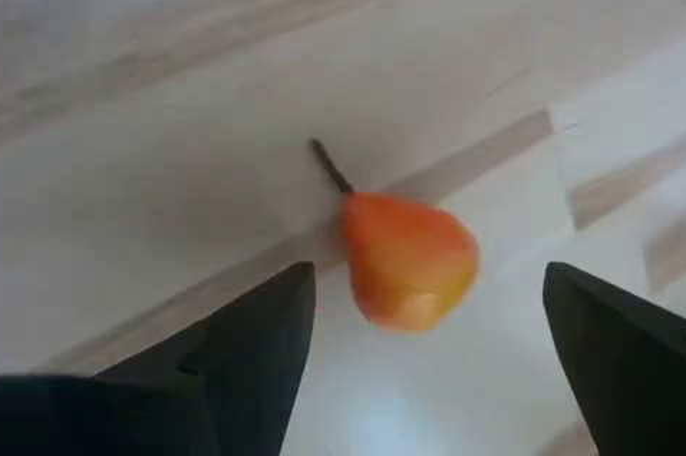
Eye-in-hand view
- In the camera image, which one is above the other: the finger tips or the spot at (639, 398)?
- In the camera image, the finger tips are above the spot at (639, 398).
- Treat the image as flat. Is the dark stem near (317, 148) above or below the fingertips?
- The dark stem near (317, 148) appears above the fingertips in the image.
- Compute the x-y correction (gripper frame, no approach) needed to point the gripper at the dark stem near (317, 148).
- You'd move 29 millimetres left and 30 millimetres up.
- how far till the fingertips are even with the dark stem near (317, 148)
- Around 10 millimetres forward.
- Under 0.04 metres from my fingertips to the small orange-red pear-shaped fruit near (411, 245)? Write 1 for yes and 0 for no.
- 1
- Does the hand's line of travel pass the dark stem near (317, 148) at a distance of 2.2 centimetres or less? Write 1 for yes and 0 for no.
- 0
